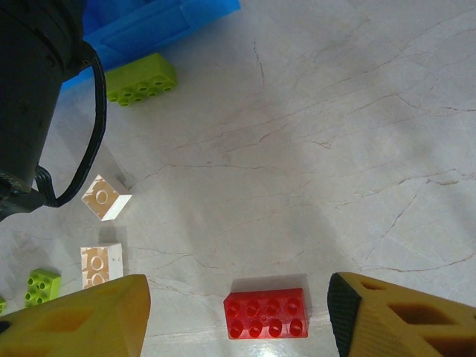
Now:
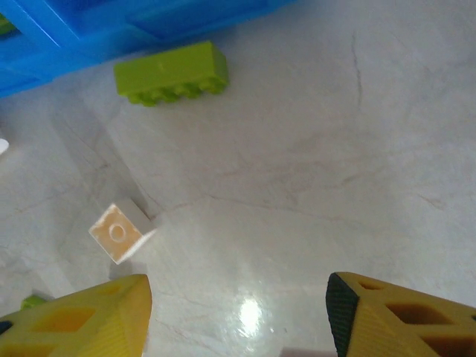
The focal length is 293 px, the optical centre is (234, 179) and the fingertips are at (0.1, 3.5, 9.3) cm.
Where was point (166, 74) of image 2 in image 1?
[130, 77]
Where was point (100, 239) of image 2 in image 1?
[90, 204]
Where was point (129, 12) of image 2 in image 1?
[103, 37]
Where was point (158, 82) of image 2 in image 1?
[125, 83]
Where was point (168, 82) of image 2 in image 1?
[132, 82]
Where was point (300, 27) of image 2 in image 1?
[219, 40]
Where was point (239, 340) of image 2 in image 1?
[199, 279]
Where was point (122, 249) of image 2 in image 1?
[105, 208]
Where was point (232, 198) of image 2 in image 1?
[185, 164]
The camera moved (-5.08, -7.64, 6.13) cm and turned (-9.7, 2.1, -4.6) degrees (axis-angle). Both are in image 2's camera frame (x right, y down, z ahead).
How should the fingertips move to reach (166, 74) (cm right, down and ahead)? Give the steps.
Same point in image 1: (130, 77)
Lens distortion: small
Corrected for the turn = (130, 77) rotated by (9.7, -2.1, 4.6) degrees = (120, 6)
Disparity in y = 6 - 74 = -68 px
Pixels from centre = 6 - 179 = -173 px
Depth = (focal length * move down - pixels from centre * move ahead) / disparity = (293 * (-7.64) - (-173) * 6.13) / (-68) = (-2238.52 - (-1060.49)) / (-68) = -1178.03 / (-68) = 17.3 cm
Right of the camera = (x - centre x) * depth / focal length = (166 - 234) * 17.3 / 293 = -4.0 cm
Down from the camera = (y - centre y) * depth / focal length = (74 - 179) * 17.3 / 293 = -6.2 cm
Offset = (right, down, depth) - fingertips = (-4.0, -6.2, 17.3) - (0.1, 3.5, 9.3) = (-4.1, -9.7, 8.0) cm
Is that point where the fingertips would close? no
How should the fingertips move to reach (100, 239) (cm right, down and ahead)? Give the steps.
Same point in image 1: (90, 204)
Lens distortion: small
Corrected for the turn = (90, 204) rotated by (9.7, -2.1, 4.6) degrees = (76, 142)
Disparity in y = 142 - 239 = -97 px
Pixels from centre = 142 - 179 = -37 px
Depth = (focal length * move down - pixels from centre * move ahead) / disparity = (293 * (-7.64) - (-37) * 6.13) / (-97) = (-2238.52 - (-226.81)) / (-97) = -2011.71 / (-97) = 20.7 cm
Right of the camera = (x - centre x) * depth / focal length = (100 - 234) * 20.7 / 293 = -9.5 cm
Down from the camera = (y - centre y) * depth / focal length = (239 - 179) * 20.7 / 293 = 4.2 cm
Offset = (right, down, depth) - fingertips = (-9.5, 4.2, 20.7) - (0.1, 3.5, 9.3) = (-9.6, 0.7, 11.4) cm
Is that point where the fingertips would close? no
